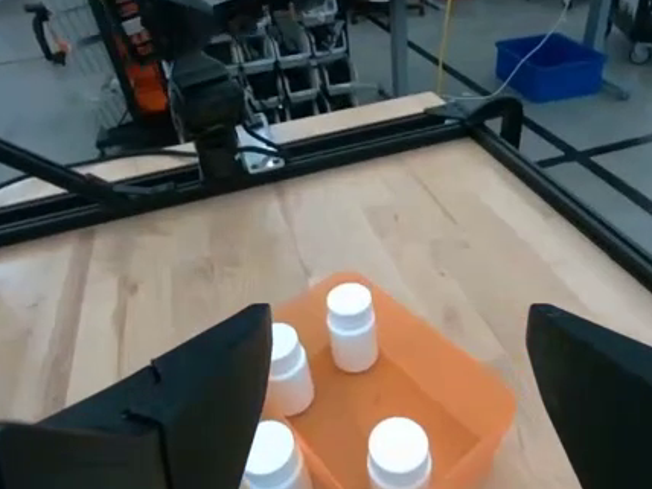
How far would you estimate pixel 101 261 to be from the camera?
0.595 metres

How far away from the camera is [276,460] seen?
11.79 inches

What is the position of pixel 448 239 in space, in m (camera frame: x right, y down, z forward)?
(0.138, -0.005, 0.547)

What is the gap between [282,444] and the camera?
1.009 feet

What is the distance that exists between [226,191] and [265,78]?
1.762m

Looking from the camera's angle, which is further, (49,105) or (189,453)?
(49,105)

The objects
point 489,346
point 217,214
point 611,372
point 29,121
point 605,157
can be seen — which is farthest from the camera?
point 29,121

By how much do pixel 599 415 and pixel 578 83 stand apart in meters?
3.098

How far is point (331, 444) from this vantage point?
0.377 m

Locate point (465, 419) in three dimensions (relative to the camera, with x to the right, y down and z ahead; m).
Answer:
(0.106, 0.133, 0.371)

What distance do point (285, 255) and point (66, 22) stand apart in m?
2.504

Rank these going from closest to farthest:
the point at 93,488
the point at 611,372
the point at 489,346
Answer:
the point at 93,488 → the point at 611,372 → the point at 489,346

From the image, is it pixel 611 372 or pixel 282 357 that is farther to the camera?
pixel 282 357

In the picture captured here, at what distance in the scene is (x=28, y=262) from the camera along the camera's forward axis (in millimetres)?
610

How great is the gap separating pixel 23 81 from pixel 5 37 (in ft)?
5.209

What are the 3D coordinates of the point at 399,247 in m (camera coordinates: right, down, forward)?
(0.083, 0.003, 0.548)

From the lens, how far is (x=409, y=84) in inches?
121.91

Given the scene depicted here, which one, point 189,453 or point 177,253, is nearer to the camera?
point 189,453

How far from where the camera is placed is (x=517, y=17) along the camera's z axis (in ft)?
12.881

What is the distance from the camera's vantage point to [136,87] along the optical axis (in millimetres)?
2618

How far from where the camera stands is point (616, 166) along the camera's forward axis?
212.5cm

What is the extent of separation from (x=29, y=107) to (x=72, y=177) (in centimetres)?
317.7

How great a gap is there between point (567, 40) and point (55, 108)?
125.20 inches
